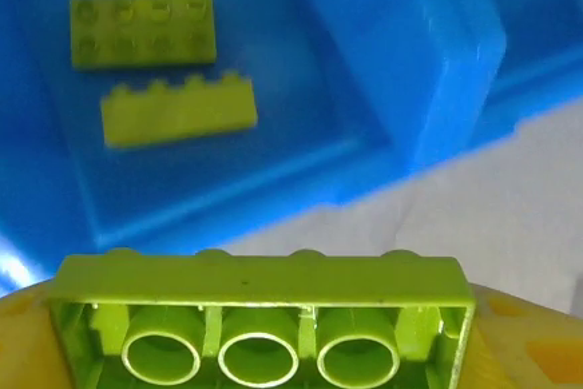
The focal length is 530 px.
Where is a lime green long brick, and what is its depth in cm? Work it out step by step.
Location: (313, 342)
Edge pixels: (58, 334), (464, 344)
Apparent size = √((464 - 58)² + (344 - 334)²) = 406 px
Real size ≈ 6.4 cm
Depth = focal length · real size / apparent size = 530 · 6.4 / 406 = 8.4 cm
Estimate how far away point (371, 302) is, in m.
0.08
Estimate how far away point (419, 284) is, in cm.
7.9
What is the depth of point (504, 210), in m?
0.27
